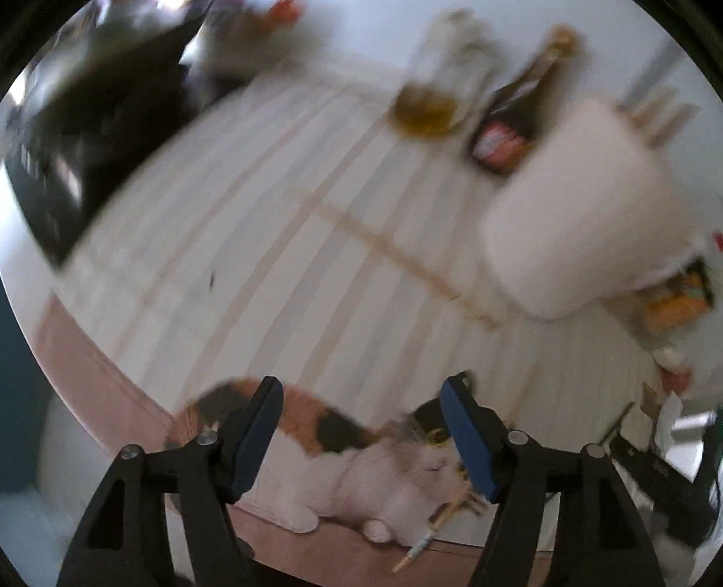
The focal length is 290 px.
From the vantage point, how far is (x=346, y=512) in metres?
0.17

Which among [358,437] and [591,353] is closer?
[358,437]

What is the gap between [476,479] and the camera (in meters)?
0.07

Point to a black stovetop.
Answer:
[91,126]

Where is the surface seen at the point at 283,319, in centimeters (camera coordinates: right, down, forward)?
(-5.9, 1.9, 21.3)

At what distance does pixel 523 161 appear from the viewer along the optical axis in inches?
10.84

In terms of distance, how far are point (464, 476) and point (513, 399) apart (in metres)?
0.08

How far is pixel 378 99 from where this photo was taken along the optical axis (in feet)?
1.11

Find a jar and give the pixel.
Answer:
(432,93)

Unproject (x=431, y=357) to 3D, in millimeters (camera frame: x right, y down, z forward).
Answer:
(56, 51, 224)

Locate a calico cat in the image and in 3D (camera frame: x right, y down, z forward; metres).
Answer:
[349,458], at (-0.009, 0.119, 0.184)

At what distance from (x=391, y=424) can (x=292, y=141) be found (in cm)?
29.5

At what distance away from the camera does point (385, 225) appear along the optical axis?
0.853 ft

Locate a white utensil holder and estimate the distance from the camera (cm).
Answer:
(587, 210), 14.6 cm

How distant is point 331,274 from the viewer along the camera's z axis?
0.23 metres

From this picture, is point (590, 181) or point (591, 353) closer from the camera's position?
point (590, 181)

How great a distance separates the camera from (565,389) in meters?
0.24

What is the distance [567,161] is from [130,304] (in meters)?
0.36

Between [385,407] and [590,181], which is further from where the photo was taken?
[385,407]

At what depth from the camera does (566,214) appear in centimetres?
16.4

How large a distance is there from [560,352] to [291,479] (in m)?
0.28

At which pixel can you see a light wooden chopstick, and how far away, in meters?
(399,259), 0.250 meters
